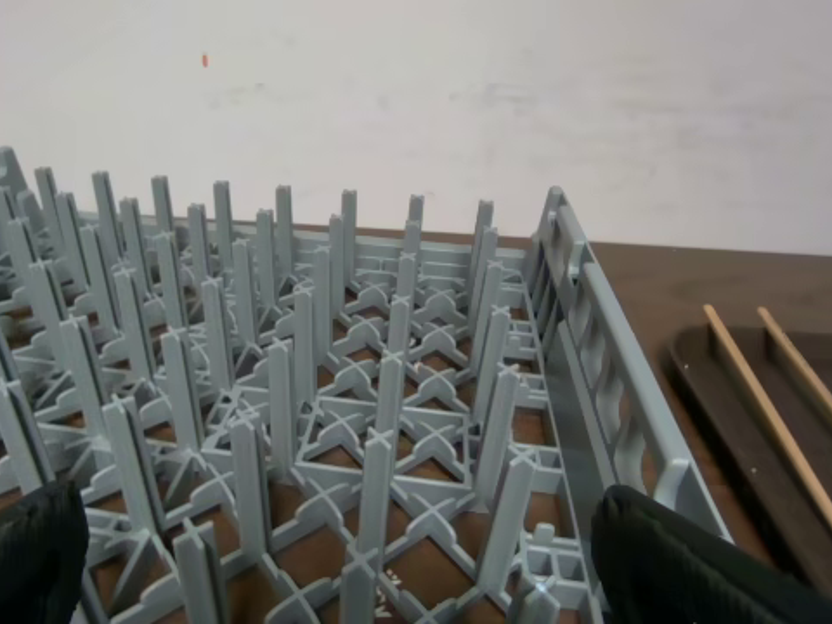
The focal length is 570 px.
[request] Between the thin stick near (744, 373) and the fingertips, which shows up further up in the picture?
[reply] the thin stick near (744, 373)
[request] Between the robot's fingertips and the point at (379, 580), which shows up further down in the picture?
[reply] the point at (379, 580)
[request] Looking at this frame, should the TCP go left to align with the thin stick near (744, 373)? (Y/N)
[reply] N
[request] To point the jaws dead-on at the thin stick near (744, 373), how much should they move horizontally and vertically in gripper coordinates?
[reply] right by 27.0 cm / down by 12.9 cm
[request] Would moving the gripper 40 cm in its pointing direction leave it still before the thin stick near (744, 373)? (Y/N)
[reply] N
